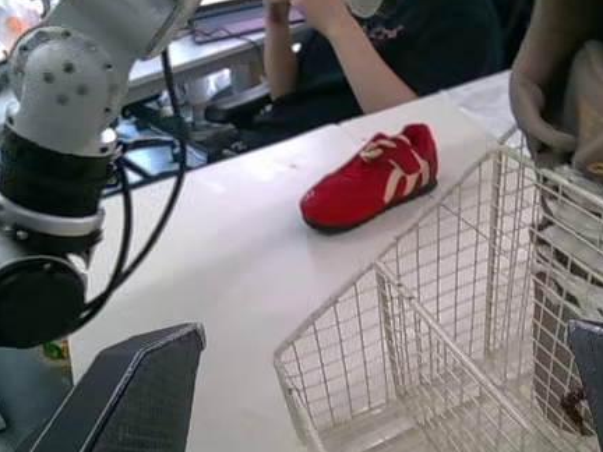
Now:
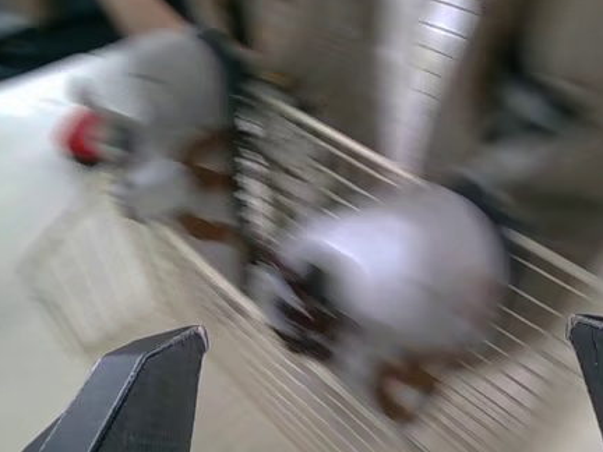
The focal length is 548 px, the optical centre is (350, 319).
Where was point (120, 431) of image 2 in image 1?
on the gripper
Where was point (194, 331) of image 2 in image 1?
on the gripper
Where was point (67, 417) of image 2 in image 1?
on the gripper
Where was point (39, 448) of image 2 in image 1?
on the gripper
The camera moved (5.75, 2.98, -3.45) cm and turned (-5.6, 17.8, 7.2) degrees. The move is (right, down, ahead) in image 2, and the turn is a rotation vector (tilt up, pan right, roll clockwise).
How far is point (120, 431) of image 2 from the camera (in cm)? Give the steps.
Match in image 1: it moves with the camera, so can't triangulate
Depth by eye ≈ 6.9 cm
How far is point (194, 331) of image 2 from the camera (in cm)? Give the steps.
Match in image 1: it moves with the camera, so can't triangulate
Depth by eye ≈ 10.3 cm
